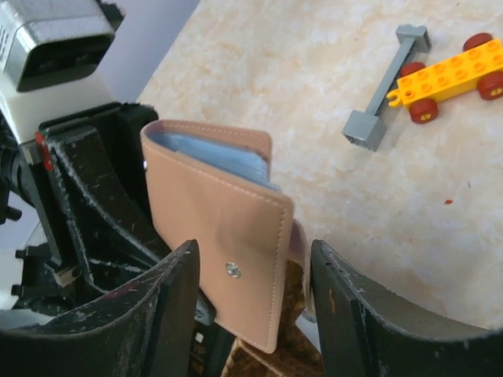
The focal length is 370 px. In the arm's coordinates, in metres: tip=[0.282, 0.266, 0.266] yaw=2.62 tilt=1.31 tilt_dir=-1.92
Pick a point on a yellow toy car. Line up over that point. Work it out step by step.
Yellow toy car: at (475, 70)
Going straight down, the gripper lands at: (259, 248)
Error right in the image ≈ 0.105 m
Error up in the image ≈ 0.201 m
Image right, in the arm's axes = (cos(yaw), sin(yaw)) = (cos(2.62), sin(2.62)) = (-0.867, 0.498)
Image up, in the arm's axes = (-sin(yaw), cos(yaw)) = (-0.498, -0.867)
Move = error right × image right + error up × image up = 0.105 × (-0.867, 0.498) + 0.201 × (-0.498, -0.867) = (-0.191, -0.122) m
New position = tip + move = (0.282, 0.266) + (-0.191, -0.122) = (0.091, 0.144) m
Length of the move = √((-0.191)² + (-0.122)²) = 0.227 m
Lined up before the move (within 0.02 m)? 0.227 ≥ 0.02, so no
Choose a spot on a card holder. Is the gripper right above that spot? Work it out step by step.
Card holder: at (219, 205)
Going straight down, the gripper lands at: (259, 248)
Error right in the image ≈ -0.014 m
Error up in the image ≈ 0.018 m
Image right, in the arm's axes = (cos(yaw), sin(yaw)) = (cos(2.62), sin(2.62)) = (-0.867, 0.498)
Image up, in the arm's axes = (-sin(yaw), cos(yaw)) = (-0.498, -0.867)
Move = error right × image right + error up × image up = -0.014 × (-0.867, 0.498) + 0.018 × (-0.498, -0.867) = (0.003, -0.023) m
New position = tip + move = (0.282, 0.266) + (0.003, -0.023) = (0.285, 0.243) m
Length of the move = √(0.003² + (-0.023)²) = 0.023 m
Lined up (within 0.02 m)? 0.023 ≥ 0.02, so no
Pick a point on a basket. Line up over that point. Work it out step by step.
Basket: at (284, 373)
Going straight down, the gripper lands at: (259, 248)
Error right in the image ≈ -0.089 m (measured parallel to the ground, though from here the point appears right of the landing spot)
Error up in the image ≈ -0.059 m
Image right, in the arm's axes = (cos(yaw), sin(yaw)) = (cos(2.62), sin(2.62)) = (-0.867, 0.498)
Image up, in the arm's axes = (-sin(yaw), cos(yaw)) = (-0.498, -0.867)
Move = error right × image right + error up × image up = -0.089 × (-0.867, 0.498) + (-0.059) × (-0.498, -0.867) = (0.107, 0.007) m
New position = tip + move = (0.282, 0.266) + (0.107, 0.007) = (0.389, 0.273) m
Length of the move = √(0.107² + 0.007²) = 0.107 m
Lined up before the move (within 0.02 m)? 0.107 ≥ 0.02, so no
